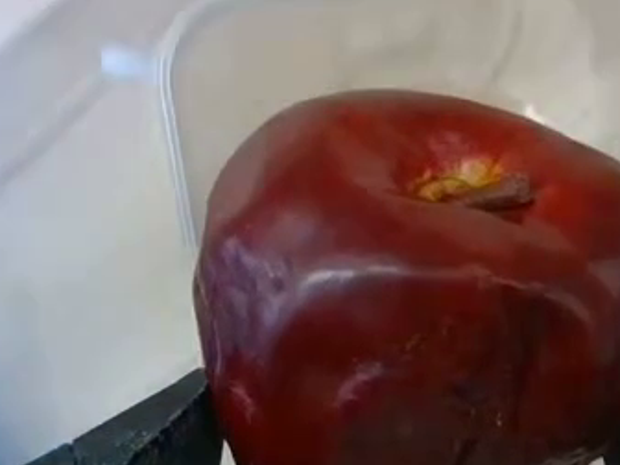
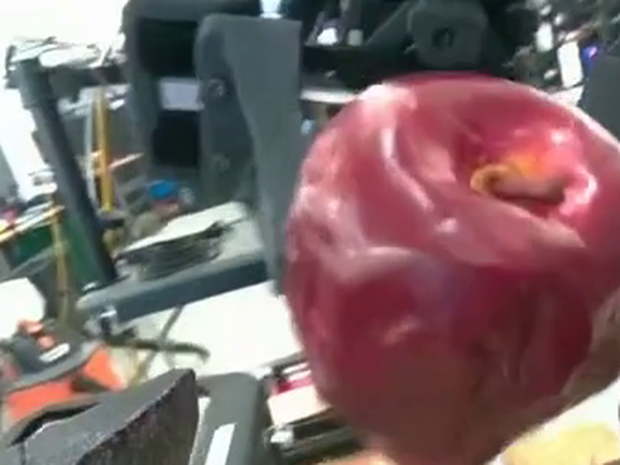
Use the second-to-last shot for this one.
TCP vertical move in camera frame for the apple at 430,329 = up
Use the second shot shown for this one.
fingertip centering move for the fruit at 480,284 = 8 mm to the right and 26 mm up
